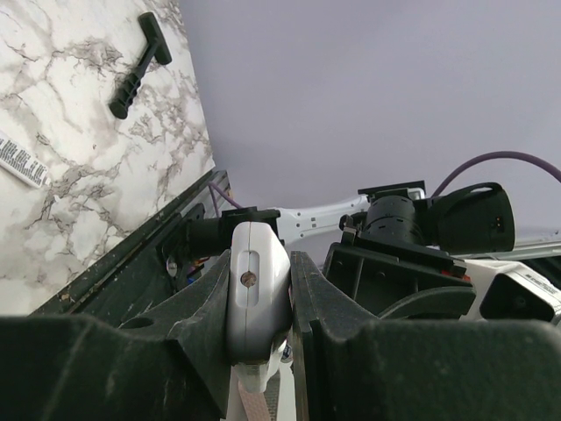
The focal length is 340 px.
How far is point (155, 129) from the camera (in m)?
0.507
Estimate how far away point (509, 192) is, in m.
0.787
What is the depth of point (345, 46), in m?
0.707
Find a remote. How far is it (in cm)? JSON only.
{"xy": [257, 294], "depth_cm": 10.7}
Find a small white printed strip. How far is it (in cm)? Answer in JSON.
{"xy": [22, 161], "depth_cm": 26.1}
